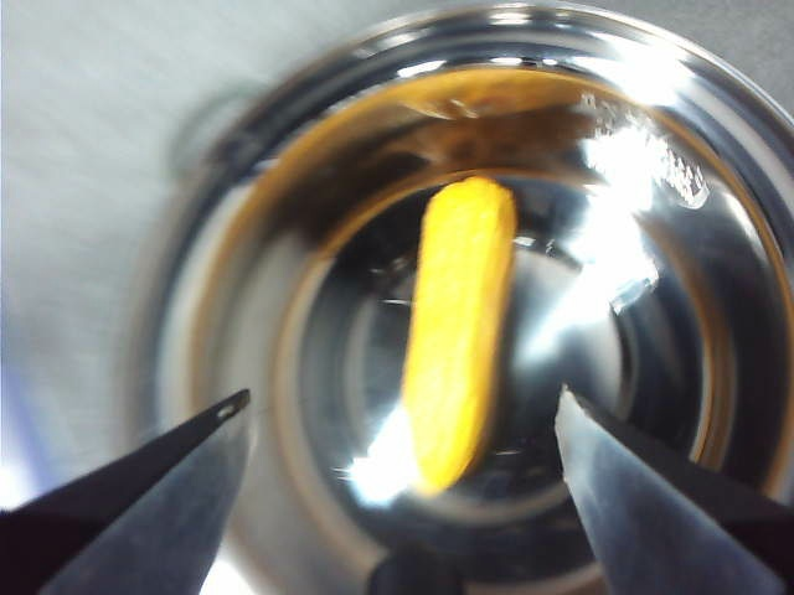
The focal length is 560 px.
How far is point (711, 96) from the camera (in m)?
0.184
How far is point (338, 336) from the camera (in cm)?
28.7
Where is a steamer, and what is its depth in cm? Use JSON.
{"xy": [732, 163], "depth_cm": 18.6}
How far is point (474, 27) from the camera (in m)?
0.213
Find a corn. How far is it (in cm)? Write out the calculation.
Location: (462, 322)
Edge pixels: (435, 495), (476, 176)
Span in pixels = √((476 - 435)² + (495 - 176)²) = 322 px
Real span ≈ 13.1 cm
Depth = focal length · real span / span in pixels = 560 · 13.1 / 322 = 22.8 cm
